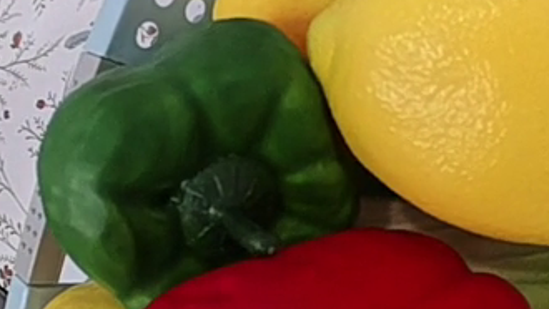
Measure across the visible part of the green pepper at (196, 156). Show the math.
True size ≈ 6.3 cm
Endpoints: (45, 218), (325, 105)
Apparent size = √((325 - 45)² + (218 - 105)²) = 302 px
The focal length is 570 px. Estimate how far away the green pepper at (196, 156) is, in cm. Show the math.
Distance from the camera = focal length × true size / apparent size = 570 × 6.3 / 302 = 11.9 cm
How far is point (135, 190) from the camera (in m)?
0.106
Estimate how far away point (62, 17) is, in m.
0.294
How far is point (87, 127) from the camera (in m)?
0.102
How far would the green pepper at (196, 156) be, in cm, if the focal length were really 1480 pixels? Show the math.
Distance from the camera = focal length × true size / apparent size = 1480 × 6.3 / 302 = 30.9 cm
